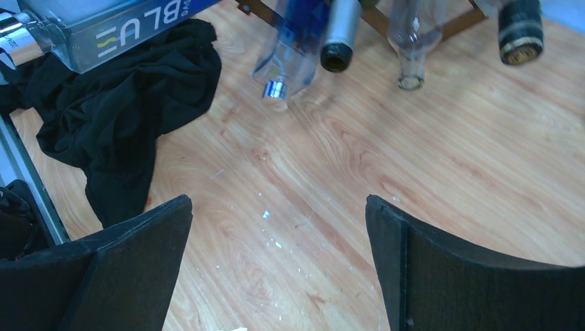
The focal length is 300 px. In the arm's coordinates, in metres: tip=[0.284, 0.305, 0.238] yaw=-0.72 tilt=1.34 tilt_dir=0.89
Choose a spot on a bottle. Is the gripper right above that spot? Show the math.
Bottle: at (86, 30)
Spot straight below the gripper: (312, 265)
Offset right in the picture ≈ -0.151 m
Offset up in the picture ≈ 0.142 m
Picture right, in the arm's axes = (cos(yaw), sin(yaw)) = (cos(-0.72), sin(-0.72)) = (0.752, -0.659)
Picture up, in the arm's axes = (-sin(yaw), cos(yaw)) = (0.659, 0.752)
Move = offset right * picture right + offset up * picture up = -0.151 * (0.752, -0.659) + 0.142 * (0.659, 0.752) = (-0.020, 0.206) m
New position = tip + move = (0.284, 0.305) + (-0.020, 0.206) = (0.264, 0.511) m
Length of the move = sqrt((-0.020)^2 + 0.206^2) = 0.207 m
Lined up (within 0.02 m)? 0.207 >= 0.02, so no
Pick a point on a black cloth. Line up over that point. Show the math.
Black cloth: at (108, 108)
Spot straight below the gripper: (312, 265)
Offset right in the picture ≈ -0.262 m
Offset up in the picture ≈ 0.194 m
Picture right, in the arm's axes = (cos(yaw), sin(yaw)) = (cos(-0.72), sin(-0.72)) = (0.752, -0.659)
Picture up, in the arm's axes = (-sin(yaw), cos(yaw)) = (0.659, 0.752)
Move = offset right * picture right + offset up * picture up = -0.262 * (0.752, -0.659) + 0.194 * (0.659, 0.752) = (-0.069, 0.319) m
New position = tip + move = (0.284, 0.305) + (-0.069, 0.319) = (0.215, 0.624) m
Length of the move = sqrt((-0.069)^2 + 0.319^2) = 0.326 m
Lined up before the move (within 0.02 m)? 0.326 >= 0.02, so no
